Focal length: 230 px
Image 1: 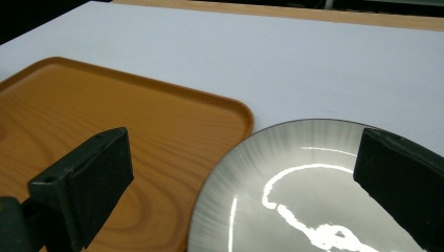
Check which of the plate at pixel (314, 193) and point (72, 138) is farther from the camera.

Point (72, 138).

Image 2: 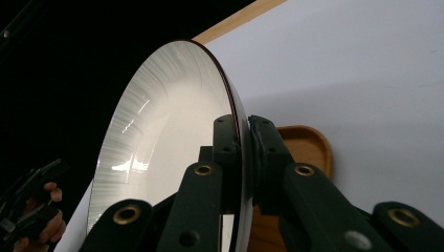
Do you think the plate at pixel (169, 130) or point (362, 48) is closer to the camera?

The plate at pixel (169, 130).

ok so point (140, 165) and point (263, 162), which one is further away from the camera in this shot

Point (140, 165).

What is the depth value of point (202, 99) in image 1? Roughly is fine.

Roughly 257 mm.

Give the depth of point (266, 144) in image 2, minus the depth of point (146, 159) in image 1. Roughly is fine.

-134 mm.

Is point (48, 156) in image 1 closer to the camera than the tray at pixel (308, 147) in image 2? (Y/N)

N.

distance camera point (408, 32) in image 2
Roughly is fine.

Roughly 191 mm.

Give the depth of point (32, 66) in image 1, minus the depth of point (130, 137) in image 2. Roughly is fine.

164 mm.

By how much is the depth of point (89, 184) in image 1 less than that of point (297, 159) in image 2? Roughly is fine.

136 mm.

